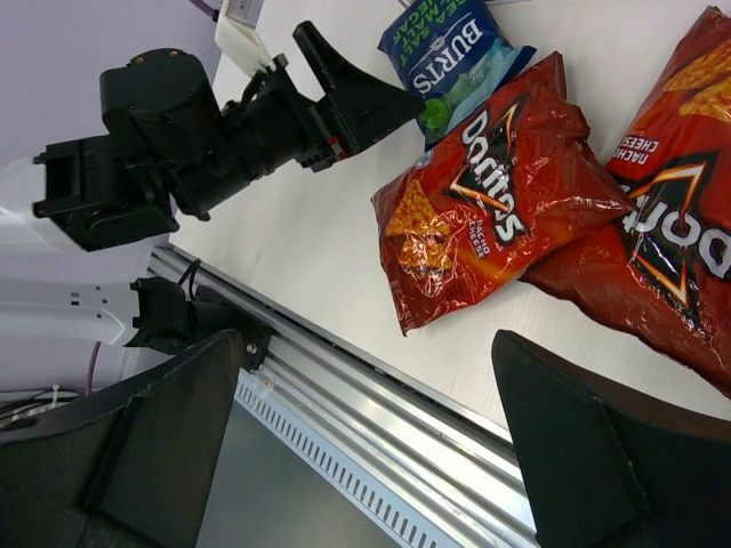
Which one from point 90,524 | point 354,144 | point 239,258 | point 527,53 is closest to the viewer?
point 90,524

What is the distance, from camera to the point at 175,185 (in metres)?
0.335

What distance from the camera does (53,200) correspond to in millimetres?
316

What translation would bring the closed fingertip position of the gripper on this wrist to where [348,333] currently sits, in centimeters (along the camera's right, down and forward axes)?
(-2.2, 4.3, 35.5)

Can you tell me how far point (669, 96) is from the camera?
0.284 metres

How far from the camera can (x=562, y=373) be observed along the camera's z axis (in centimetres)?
10.0

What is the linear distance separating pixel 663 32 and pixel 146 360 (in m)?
0.860

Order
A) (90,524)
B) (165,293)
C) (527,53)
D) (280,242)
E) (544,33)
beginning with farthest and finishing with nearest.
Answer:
(280,242) > (165,293) > (544,33) > (527,53) > (90,524)

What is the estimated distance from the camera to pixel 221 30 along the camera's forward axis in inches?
13.44

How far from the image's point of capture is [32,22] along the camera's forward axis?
0.634 meters

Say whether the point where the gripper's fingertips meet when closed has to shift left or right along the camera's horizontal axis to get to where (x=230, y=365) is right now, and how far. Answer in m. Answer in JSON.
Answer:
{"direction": "left", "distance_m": 0.041}

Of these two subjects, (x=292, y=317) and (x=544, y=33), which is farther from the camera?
(x=292, y=317)

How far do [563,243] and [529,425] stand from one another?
0.792ft

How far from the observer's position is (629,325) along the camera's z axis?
298 mm

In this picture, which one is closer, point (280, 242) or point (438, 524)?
point (438, 524)

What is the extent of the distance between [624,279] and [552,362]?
0.219 metres

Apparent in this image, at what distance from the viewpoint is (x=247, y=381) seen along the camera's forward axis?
0.609 metres

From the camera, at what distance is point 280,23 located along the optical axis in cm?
68.4

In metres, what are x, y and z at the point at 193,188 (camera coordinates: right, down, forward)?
(-0.134, -0.068, 0.339)

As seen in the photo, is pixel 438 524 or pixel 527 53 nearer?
pixel 527 53

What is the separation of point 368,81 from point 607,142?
19.7 cm

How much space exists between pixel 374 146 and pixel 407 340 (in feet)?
0.749

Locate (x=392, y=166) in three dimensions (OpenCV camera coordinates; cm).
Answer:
(2.5, -12.5, 49.8)

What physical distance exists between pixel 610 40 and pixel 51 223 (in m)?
0.459

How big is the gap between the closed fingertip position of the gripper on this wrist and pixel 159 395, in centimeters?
7.1

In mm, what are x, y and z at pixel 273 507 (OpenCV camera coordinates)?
(-118, 280, 544)

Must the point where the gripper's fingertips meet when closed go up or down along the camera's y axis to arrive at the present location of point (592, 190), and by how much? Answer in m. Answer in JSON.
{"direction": "up", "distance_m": 0.079}
